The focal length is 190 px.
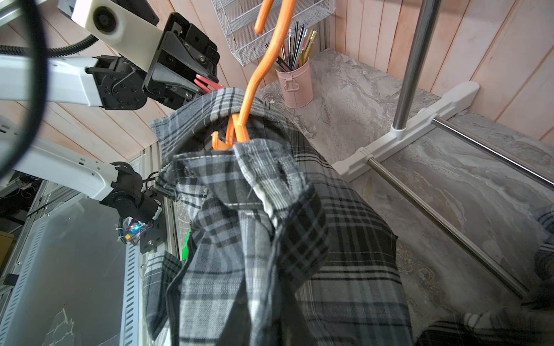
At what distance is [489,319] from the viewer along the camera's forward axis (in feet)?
0.683

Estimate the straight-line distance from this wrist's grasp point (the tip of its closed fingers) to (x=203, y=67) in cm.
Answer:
20.1

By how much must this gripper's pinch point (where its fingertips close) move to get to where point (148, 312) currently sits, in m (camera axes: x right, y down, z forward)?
(-0.141, 0.108, 0.137)

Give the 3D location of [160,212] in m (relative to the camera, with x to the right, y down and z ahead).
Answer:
(-0.286, 0.107, 0.526)

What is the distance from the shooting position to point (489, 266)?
0.905 ft

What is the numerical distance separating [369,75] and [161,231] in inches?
28.30

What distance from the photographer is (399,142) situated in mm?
400

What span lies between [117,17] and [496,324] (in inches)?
18.18

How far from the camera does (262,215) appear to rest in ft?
0.264

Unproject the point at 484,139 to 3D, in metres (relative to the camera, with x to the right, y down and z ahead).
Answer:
(0.424, -0.056, 0.375)

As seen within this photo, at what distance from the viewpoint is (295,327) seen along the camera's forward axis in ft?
0.199

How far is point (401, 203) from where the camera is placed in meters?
0.361

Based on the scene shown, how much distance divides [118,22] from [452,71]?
2.063ft

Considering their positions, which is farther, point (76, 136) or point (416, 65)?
point (76, 136)

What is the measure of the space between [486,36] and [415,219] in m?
0.355

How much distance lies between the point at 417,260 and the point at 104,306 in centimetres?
64.6

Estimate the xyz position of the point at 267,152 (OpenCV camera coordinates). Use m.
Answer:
(0.001, -0.007, 0.087)

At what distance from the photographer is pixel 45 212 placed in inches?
29.13

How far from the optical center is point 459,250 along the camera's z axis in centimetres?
29.7

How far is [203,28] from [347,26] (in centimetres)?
47.6

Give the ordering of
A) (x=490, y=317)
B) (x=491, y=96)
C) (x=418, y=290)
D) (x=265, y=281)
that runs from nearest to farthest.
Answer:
(x=265, y=281)
(x=490, y=317)
(x=418, y=290)
(x=491, y=96)

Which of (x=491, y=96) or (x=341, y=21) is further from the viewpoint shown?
(x=341, y=21)

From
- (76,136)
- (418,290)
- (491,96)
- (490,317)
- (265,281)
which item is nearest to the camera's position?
(265,281)

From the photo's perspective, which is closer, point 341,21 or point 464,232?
point 464,232

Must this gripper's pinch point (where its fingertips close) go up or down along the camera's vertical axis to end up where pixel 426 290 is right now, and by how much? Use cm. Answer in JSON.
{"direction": "down", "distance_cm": 11.5}

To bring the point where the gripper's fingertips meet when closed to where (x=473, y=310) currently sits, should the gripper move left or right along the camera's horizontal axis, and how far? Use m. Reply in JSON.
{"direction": "right", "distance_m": 0.279}

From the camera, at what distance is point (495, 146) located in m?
0.358
